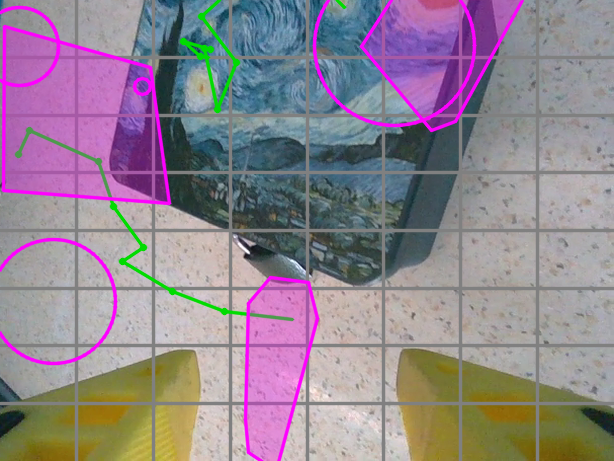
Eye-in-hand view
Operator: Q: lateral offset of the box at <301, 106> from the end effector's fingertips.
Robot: Right 0.2 cm.
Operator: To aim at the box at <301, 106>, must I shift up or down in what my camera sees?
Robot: Up.
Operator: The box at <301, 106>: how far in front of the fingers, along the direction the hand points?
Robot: ~9.6 cm.
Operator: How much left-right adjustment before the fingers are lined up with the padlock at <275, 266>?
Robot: Left 1.1 cm.
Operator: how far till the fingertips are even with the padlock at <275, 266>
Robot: ~12.3 cm.
